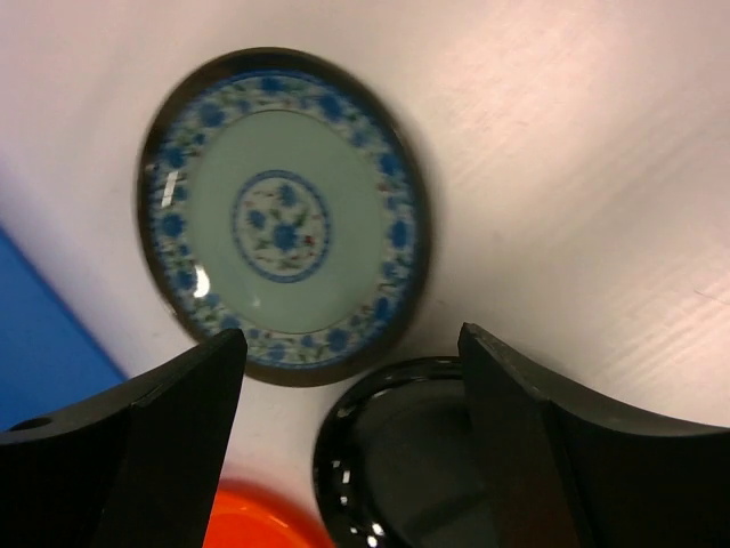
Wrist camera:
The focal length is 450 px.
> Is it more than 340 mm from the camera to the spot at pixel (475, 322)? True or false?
false
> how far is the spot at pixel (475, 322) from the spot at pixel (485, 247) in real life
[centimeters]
~3.3 cm
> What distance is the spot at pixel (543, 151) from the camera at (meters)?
~0.171 m
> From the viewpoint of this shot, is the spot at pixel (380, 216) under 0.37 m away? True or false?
true
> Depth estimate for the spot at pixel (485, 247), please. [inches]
~7.4 in
